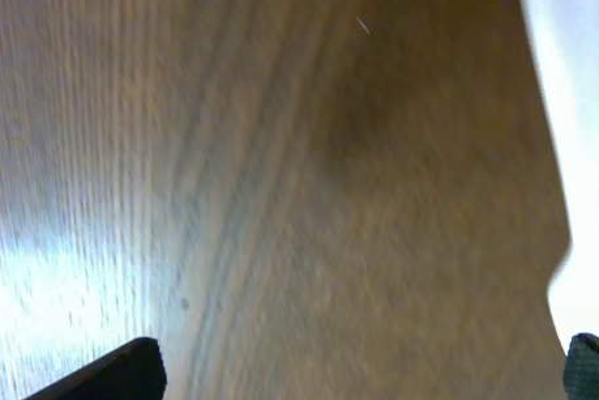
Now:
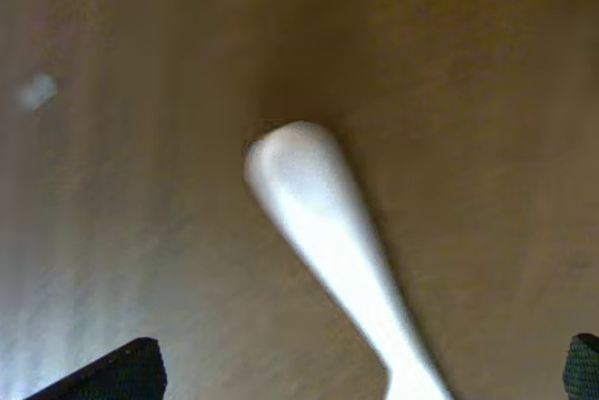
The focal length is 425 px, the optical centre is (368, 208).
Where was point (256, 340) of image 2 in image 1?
[439, 173]
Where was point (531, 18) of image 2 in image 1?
out of view
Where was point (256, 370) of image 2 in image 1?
[427, 210]
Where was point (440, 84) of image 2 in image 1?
out of view
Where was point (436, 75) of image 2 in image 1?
out of view
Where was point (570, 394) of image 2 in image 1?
on the gripper
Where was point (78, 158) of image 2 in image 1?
out of view
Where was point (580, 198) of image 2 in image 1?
out of view
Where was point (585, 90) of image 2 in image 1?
out of view
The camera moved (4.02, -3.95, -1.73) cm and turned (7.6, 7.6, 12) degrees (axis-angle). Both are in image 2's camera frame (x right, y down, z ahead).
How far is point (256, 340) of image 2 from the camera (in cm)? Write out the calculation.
Match in image 1: (439, 173)
Lens distortion: small
With the camera's turn undone = (439, 173) rotated by (-7.6, -7.6, -12) degrees = (379, 221)
Disparity in x = 379 - 256 = 123 px
Pixels from centre = 379 - 368 = 11 px
Depth = (focal length × move right - pixels from centre × move ahead) / disparity = (425 × 4.02 - 11 × (-1.73)) / 123 = (1708.5 - (-19.03)) / 123 = 1727.53 / 123 = 14.0 cm
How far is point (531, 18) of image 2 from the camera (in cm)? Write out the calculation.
Match in image 1: out of view, so can't triangulate
Depth ≈ 13.0 cm
